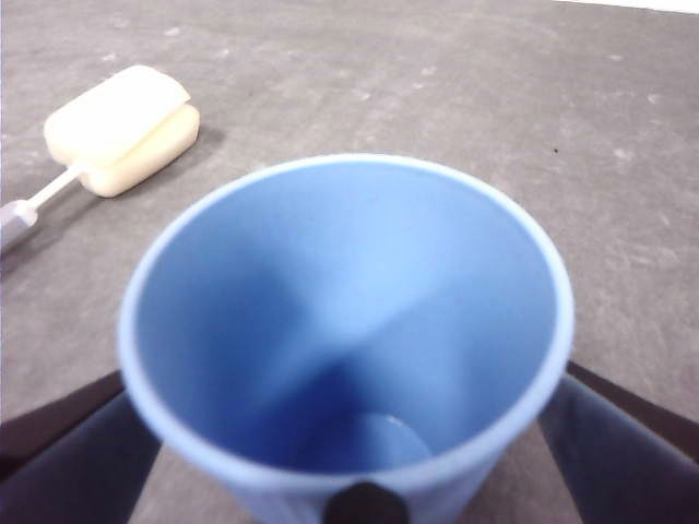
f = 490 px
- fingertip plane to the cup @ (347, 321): 1.9 cm
